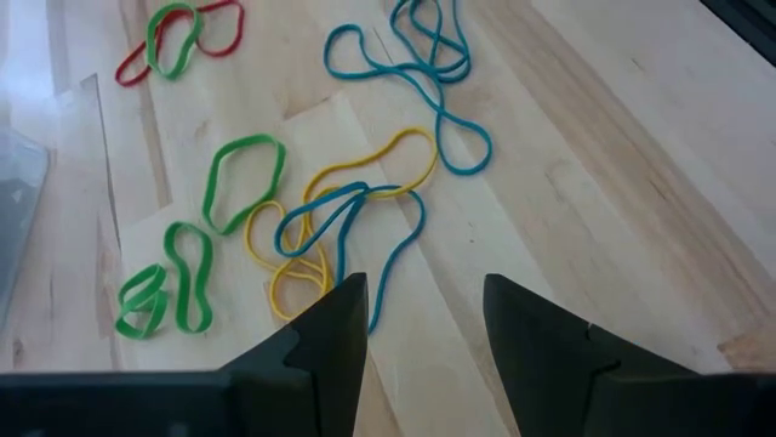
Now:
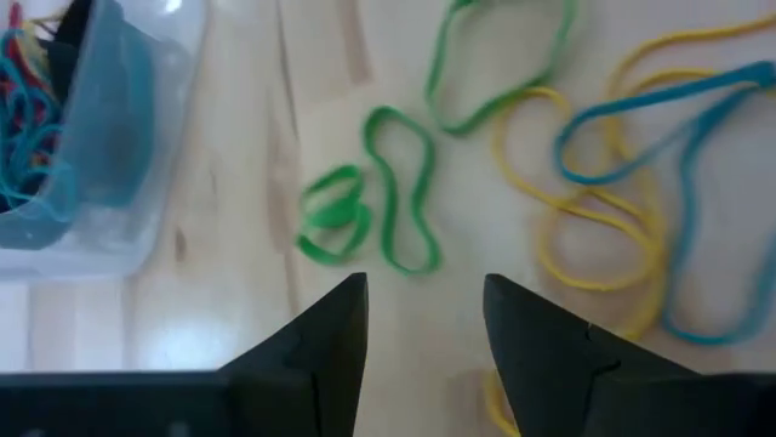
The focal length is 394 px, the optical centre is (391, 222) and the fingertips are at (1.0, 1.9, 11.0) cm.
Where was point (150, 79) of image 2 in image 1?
out of view
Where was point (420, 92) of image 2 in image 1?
[202, 209]
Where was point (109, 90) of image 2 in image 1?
out of view
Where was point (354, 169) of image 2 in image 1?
[158, 266]
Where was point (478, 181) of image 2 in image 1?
[236, 263]
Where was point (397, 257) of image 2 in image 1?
[188, 323]
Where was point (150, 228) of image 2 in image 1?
out of view
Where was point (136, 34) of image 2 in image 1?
out of view
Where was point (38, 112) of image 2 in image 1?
out of view
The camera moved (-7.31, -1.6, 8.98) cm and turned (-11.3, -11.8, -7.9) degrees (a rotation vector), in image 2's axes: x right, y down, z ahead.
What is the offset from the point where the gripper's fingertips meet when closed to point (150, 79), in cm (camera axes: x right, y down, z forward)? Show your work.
In image 1: out of view, so can't triangulate
Estimated depth ≈ 23.8 cm
Right of the camera ≈ -14.7 cm
Down from the camera ≈ -8.7 cm
Offset = (right, down, depth) − fingertips = (-14.7, -8.7, 23.8) − (1.0, 1.9, 11.0) = (-15.7, -10.6, 12.8) cm
Would the fingertips close on that exact spot? no
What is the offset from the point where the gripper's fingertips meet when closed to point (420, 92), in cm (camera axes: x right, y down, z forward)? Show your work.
In image 1: (202, 209)
Lens distortion: small
Without the rotation = (202, 209) rotated by (11.3, 11.8, 7.9) degrees = (298, 114)
Disparity in x = 298 − 420 = -122 px
Pixels from centre = 298 − 391 = -93 px
Depth = (focal length × move right − pixels from centre × move ahead) / disparity = (394 × (-7.31) − (-93) × 8.98) / (-122) = (-2880.14 − (-835.14)) / (-122) = -2045 / (-122) = 16.8 cm
Right of the camera = (x − centre x) × depth / focal length = (420 − 391) × 16.8 / 394 = 1.2 cm
Down from the camera = (y − centre y) × depth / focal length = (92 − 222) × 16.8 / 394 = -5.5 cm
Offset = (right, down, depth) − fingertips = (1.2, -5.5, 16.8) − (1.0, 1.9, 11.0) = (0.2, -7.4, 5.8) cm
Would the fingertips close on that exact spot? no
